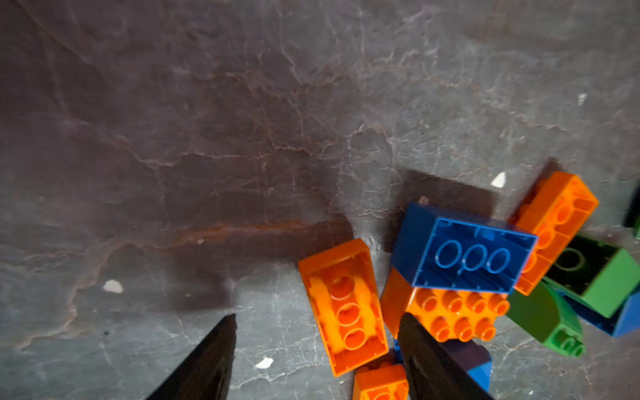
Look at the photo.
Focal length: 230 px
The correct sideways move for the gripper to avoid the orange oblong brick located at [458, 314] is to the left.
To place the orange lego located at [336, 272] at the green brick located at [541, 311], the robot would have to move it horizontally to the right in the image.
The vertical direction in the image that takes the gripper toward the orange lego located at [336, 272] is up.
